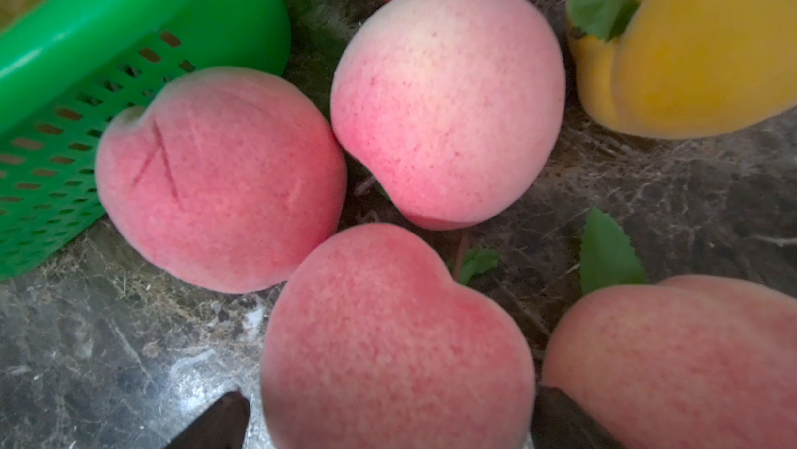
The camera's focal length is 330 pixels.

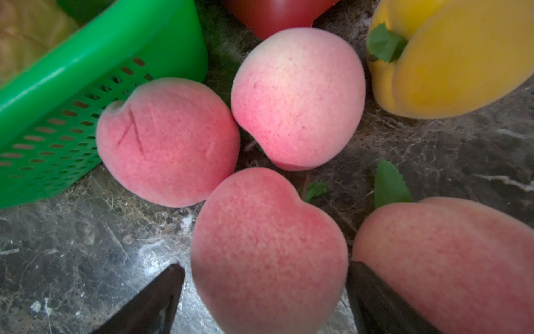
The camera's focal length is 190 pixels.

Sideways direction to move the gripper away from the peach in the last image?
right
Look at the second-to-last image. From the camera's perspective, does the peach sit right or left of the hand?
left
